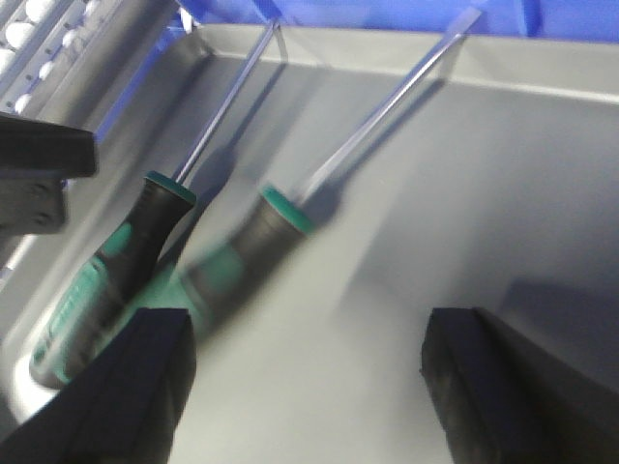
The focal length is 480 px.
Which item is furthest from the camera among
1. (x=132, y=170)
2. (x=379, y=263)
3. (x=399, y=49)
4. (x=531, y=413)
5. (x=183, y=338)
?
(x=132, y=170)

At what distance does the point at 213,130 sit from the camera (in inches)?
10.39

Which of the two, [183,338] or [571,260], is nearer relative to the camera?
[183,338]

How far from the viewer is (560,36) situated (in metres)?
0.171

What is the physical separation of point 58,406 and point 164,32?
0.356m

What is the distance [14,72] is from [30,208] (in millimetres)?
377

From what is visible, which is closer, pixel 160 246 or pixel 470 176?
pixel 470 176

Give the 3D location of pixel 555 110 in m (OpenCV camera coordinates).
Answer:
(0.088, -0.038, 0.173)

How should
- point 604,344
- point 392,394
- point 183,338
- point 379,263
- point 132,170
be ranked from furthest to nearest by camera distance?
point 132,170
point 379,263
point 392,394
point 604,344
point 183,338

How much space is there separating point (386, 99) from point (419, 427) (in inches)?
5.28

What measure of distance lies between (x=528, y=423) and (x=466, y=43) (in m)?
0.156

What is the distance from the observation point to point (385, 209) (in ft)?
0.624

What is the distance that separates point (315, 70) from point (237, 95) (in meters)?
0.050

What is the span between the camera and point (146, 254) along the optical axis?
0.224 m

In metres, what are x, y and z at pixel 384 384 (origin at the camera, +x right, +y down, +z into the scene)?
(0.025, 0.057, 0.162)

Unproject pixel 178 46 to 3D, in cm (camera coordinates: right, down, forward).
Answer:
(-8.1, -10.6, 30.0)

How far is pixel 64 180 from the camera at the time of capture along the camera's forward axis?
184 millimetres

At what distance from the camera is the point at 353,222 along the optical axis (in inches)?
7.67

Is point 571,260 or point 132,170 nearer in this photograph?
point 571,260

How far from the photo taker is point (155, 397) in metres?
0.082

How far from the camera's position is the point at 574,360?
0.455ft

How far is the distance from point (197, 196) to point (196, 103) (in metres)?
0.067

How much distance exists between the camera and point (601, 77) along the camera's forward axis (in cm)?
16.3
